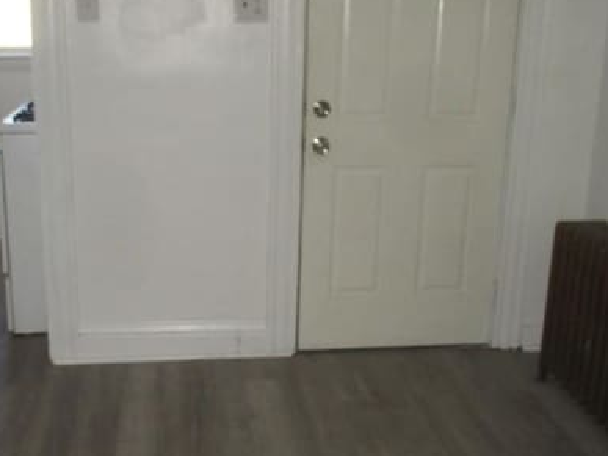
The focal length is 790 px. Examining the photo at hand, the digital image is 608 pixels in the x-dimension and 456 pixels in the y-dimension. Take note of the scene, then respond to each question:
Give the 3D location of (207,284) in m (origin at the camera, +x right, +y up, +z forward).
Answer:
(-0.41, -0.24, 3.32)

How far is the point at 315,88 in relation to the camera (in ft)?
10.4

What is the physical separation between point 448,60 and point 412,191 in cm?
56

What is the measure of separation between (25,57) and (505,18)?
9.36 feet

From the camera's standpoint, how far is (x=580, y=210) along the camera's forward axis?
3.44 metres

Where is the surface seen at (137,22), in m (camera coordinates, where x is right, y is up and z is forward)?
(-0.64, 0.79, 2.99)

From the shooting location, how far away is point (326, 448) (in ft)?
9.07

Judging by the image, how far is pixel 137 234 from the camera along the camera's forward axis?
10.6 feet

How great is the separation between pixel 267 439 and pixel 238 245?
2.77 feet

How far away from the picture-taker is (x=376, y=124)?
3234 millimetres

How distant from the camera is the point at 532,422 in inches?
117

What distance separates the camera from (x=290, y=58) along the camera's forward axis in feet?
10.1

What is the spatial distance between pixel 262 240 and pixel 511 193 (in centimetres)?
107

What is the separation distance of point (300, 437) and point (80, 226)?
122cm

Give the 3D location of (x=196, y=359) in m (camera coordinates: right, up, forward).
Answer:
(-0.46, -0.56, 3.37)

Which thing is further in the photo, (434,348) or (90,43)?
(434,348)

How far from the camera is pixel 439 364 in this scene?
3419 millimetres

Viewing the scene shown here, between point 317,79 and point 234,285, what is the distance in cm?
93

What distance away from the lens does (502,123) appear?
10.9 feet
